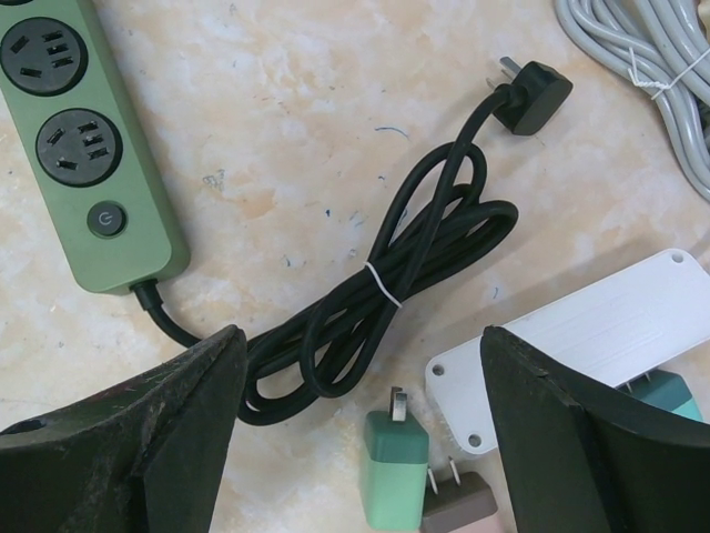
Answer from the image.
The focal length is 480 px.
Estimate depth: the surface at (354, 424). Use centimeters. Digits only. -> 25.5
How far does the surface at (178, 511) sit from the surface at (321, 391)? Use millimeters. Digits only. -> 122
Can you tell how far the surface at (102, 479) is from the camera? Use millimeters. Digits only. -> 71
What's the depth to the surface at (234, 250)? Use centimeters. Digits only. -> 25.5
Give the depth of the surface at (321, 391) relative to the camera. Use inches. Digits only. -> 8.6
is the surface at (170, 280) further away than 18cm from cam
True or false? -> True.
